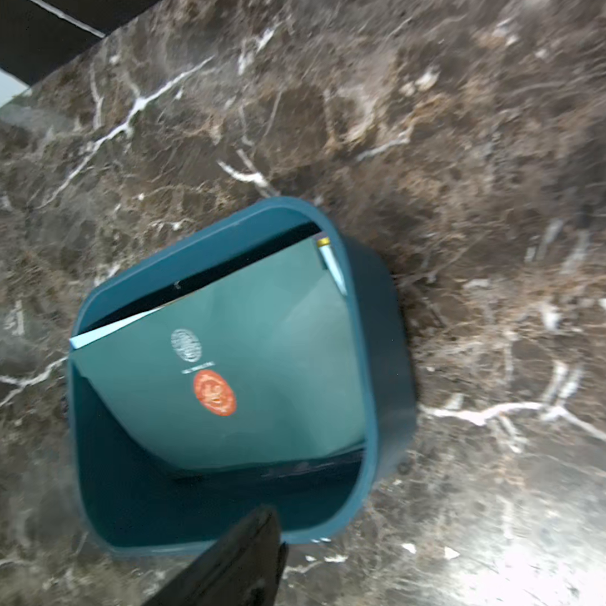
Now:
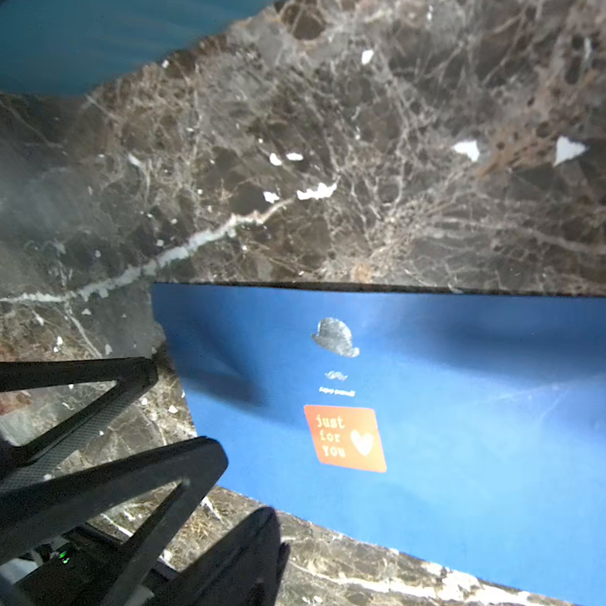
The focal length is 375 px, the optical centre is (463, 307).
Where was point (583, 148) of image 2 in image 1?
[456, 554]
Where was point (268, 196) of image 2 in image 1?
[307, 559]
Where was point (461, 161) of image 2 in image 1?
[406, 553]
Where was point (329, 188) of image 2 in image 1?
[342, 559]
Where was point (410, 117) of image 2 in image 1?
[382, 530]
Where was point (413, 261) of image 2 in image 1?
[385, 602]
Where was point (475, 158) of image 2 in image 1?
[412, 553]
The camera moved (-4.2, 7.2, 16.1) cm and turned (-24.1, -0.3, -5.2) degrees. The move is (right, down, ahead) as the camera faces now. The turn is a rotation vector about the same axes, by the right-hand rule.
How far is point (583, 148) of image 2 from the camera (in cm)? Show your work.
In image 1: (456, 554)
Lens distortion: small, but non-square pixels can throw off triangulation
Depth ≈ 9.7 cm
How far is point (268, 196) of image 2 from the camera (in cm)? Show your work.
In image 1: (307, 559)
Lens distortion: small, but non-square pixels can throw off triangulation
Depth ≈ 14.1 cm
